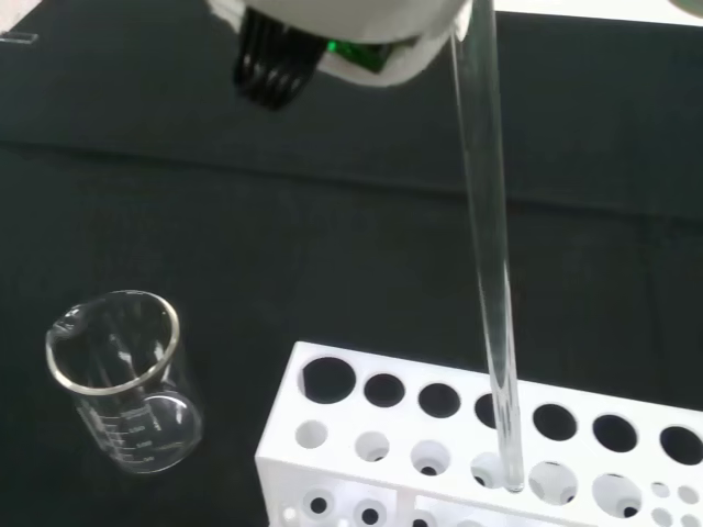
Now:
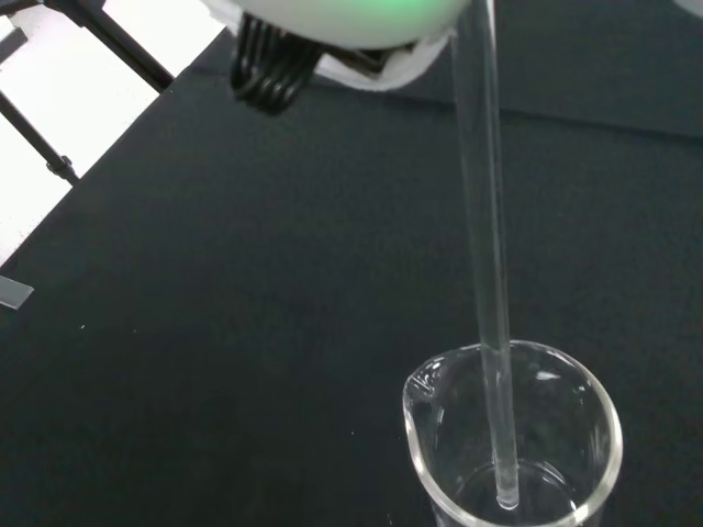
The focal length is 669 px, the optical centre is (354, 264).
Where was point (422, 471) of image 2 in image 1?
[53, 369]
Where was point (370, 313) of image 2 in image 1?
[57, 309]
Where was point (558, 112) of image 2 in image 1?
[209, 159]
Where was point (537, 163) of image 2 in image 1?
[192, 194]
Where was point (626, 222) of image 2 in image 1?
[248, 231]
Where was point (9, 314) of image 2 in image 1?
out of view
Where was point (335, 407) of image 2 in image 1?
[26, 378]
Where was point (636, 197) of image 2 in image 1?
[256, 214]
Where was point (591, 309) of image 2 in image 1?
[219, 289]
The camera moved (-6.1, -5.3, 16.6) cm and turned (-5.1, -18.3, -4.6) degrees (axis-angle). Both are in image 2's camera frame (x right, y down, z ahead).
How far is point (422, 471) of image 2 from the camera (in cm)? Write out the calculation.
Match in image 1: (53, 369)
Lens distortion: small
Without the rotation = (53, 369) rotated by (5.1, 18.3, 4.6) degrees = (282, 288)
Parallax in y = 288 - 471 = -183 px
Pixels from centre = 288 - 264 = 24 px
Depth = (focal length * move down - pixels from centre * move ahead) / parallax = (669 * (-5.3) - 24 * 16.6) / (-183) = (-3545.7 - 398.4) / (-183) = -3944.1 / (-183) = 21.6 cm
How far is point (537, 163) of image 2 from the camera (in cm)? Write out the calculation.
Match in image 1: (192, 194)
Lens distortion: small
Without the rotation = (192, 194) rotated by (5.1, 18.3, 4.6) degrees = (417, 131)
Parallax in x = 417 - 537 = -120 px
Pixels from centre = 417 - 354 = 63 px
Depth = (focal length * move right - pixels from centre * move ahead) / parallax = (669 * (-6.1) - 63 * 16.6) / (-120) = (-4080.9 - 1045.8) / (-120) = -5126.7 / (-120) = 42.7 cm
